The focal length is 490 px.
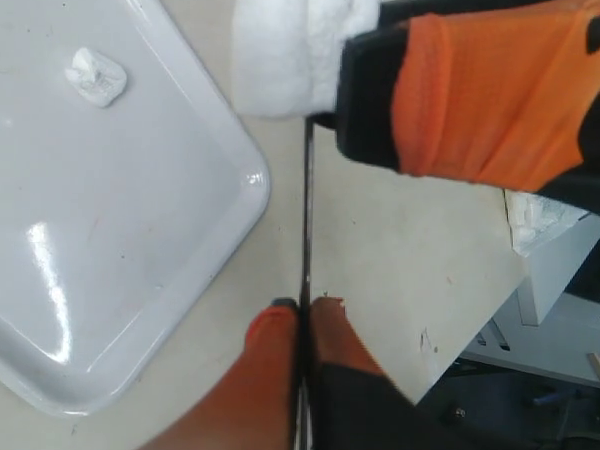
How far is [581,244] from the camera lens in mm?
1022

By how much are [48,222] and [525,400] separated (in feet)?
8.519

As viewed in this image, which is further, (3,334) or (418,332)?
(418,332)

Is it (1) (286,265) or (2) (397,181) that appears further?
(2) (397,181)

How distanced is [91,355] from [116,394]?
0.025 metres

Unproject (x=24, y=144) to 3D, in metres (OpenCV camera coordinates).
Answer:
(-0.133, -0.039, 0.239)

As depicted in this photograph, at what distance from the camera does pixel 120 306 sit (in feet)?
0.890

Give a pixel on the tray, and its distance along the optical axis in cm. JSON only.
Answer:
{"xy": [102, 235], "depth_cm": 26.6}

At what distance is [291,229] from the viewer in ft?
1.243

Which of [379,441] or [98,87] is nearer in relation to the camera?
[379,441]

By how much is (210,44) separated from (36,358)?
0.705ft

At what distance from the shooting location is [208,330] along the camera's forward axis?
314 millimetres

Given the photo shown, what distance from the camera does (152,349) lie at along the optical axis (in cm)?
28.0

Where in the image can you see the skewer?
(305, 226)

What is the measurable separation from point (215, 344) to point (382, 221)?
0.223 metres

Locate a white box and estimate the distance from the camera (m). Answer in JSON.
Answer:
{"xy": [547, 255], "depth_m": 0.837}

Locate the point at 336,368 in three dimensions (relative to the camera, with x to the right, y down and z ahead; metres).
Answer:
(0.006, 0.024, 0.085)

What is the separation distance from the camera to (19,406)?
0.232 meters

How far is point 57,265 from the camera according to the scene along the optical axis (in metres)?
0.248

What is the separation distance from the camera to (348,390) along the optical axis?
0.079m
